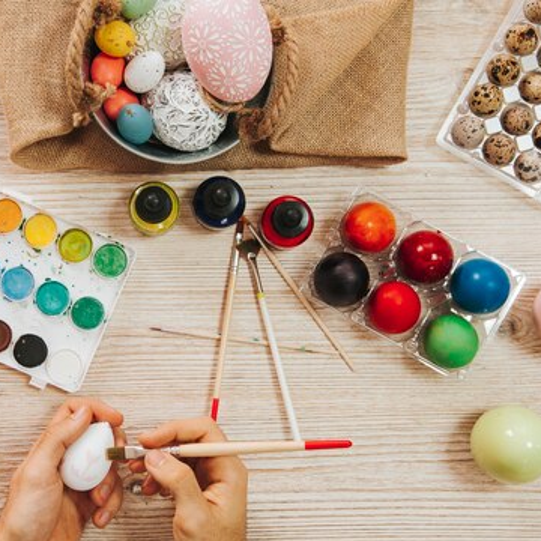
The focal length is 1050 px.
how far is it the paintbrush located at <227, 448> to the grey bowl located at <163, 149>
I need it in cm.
about 23.6 cm
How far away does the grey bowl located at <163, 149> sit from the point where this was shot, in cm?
about 81.8 cm
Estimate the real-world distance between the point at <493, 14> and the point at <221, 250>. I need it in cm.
about 29.7 cm
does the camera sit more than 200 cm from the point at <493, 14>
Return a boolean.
false
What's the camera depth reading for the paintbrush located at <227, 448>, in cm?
about 76.6 cm
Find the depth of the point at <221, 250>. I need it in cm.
about 86.7 cm
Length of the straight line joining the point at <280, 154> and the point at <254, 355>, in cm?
about 16.6 cm
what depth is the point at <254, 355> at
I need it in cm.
about 86.9 cm
